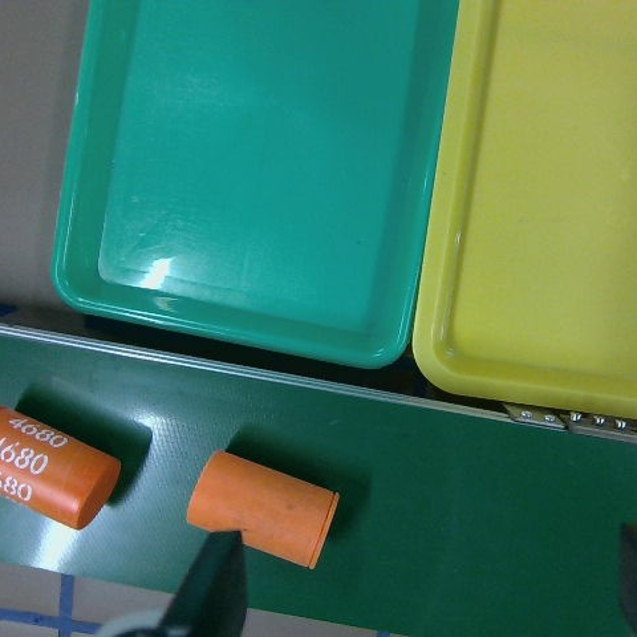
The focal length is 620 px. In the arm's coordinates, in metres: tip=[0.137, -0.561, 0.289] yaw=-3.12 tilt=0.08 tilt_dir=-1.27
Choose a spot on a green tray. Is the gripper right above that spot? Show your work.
Green tray: pixel (254, 140)
Going straight down, the gripper lands at: (411, 399)
Gap right in the picture ~ -0.107 m
Gap up in the picture ~ 0.177 m
Picture right, in the arm's axes = (cos(yaw), sin(yaw)) = (cos(-3.12), sin(-3.12)) = (-1.000, -0.022)
Picture up, in the arm's axes = (-sin(yaw), cos(yaw)) = (0.022, -1.000)
Move = gap right * picture right + gap up * picture up = -0.107 * (-1.000, -0.022) + 0.177 * (0.022, -1.000) = (0.111, -0.175) m
Target = tip + move = (0.137, -0.561) + (0.111, -0.175) = (0.248, -0.736) m
Distance to move = sqrt(0.111**2 + (-0.175)**2) = 0.207 m
Lined up (within 0.02 m)? 0.207 >= 0.02, so no
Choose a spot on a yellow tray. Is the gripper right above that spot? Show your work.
Yellow tray: pixel (613, 259)
Going straight down, the gripper lands at: (411, 399)
Gap right in the picture ~ 0.145 m
Gap up in the picture ~ 0.089 m
Picture right, in the arm's axes = (cos(yaw), sin(yaw)) = (cos(-3.12), sin(-3.12)) = (-1.000, -0.022)
Picture up, in the arm's axes = (-sin(yaw), cos(yaw)) = (0.022, -1.000)
Move = gap right * picture right + gap up * picture up = 0.145 * (-1.000, -0.022) + 0.089 * (0.022, -1.000) = (-0.143, -0.092) m
Target = tip + move = (0.137, -0.561) + (-0.143, -0.092) = (-0.006, -0.653) m
Distance to move = sqrt((-0.143)**2 + (-0.092)**2) = 0.170 m
Lined up (within 0.02 m)? 0.170 >= 0.02, so no
